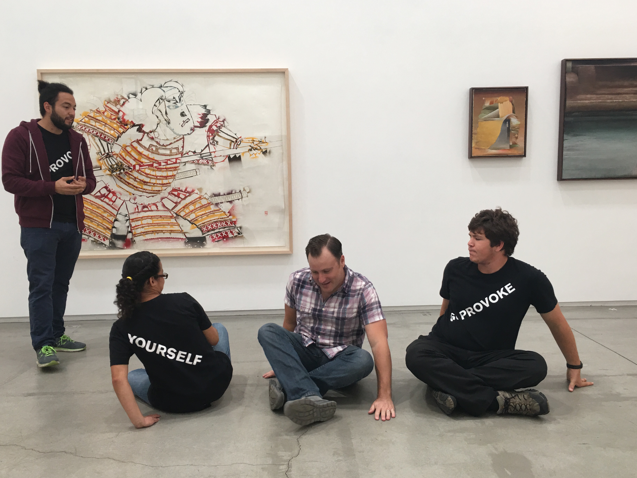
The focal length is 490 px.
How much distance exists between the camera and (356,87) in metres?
3.94

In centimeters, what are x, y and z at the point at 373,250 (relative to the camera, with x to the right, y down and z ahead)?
(46, 10, 408)

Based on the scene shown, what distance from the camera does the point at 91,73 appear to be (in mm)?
3824

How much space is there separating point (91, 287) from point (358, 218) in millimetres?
2255

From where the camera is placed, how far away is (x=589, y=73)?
12.9 feet

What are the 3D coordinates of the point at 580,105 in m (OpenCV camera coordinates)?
(2.13, -1.08, 3.94)

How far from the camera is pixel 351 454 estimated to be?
187 centimetres

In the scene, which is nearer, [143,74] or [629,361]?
[629,361]

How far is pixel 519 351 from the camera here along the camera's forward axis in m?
2.26

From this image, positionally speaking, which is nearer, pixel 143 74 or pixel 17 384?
pixel 17 384

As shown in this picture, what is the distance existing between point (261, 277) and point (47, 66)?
2.33 m

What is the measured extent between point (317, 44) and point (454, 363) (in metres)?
2.78

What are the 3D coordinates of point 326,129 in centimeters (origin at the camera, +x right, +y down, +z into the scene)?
(6, -89, 397)

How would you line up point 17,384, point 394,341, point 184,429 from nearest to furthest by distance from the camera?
1. point 184,429
2. point 17,384
3. point 394,341

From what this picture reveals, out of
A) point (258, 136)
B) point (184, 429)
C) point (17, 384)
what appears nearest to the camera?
point (184, 429)

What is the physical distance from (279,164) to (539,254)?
7.58ft

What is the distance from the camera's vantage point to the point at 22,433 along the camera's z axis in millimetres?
2113

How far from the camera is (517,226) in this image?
7.67ft

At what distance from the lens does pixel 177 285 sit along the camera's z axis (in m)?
4.04

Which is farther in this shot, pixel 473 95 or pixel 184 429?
pixel 473 95

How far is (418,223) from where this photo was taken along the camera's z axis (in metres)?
4.06

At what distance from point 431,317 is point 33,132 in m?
3.08

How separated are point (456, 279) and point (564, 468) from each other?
36.9 inches
